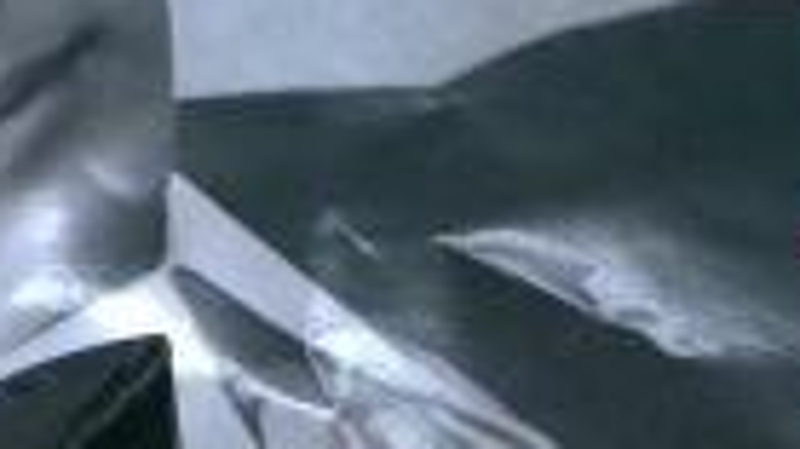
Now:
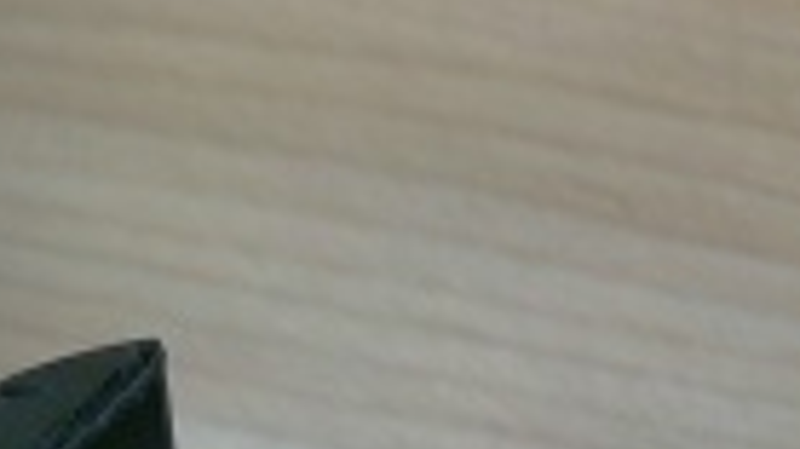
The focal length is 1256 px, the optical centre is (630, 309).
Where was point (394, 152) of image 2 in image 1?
out of view
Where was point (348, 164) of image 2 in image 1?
out of view
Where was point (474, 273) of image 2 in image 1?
out of view
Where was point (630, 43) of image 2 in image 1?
out of view
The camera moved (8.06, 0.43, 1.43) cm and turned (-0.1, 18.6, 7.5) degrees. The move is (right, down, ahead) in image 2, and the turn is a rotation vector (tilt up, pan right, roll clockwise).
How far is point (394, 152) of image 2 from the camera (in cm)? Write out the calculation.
In image 1: out of view, so can't triangulate
Depth by eye ≈ 15.8 cm
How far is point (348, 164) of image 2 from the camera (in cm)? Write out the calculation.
In image 1: out of view, so can't triangulate
Depth by eye ≈ 15.7 cm
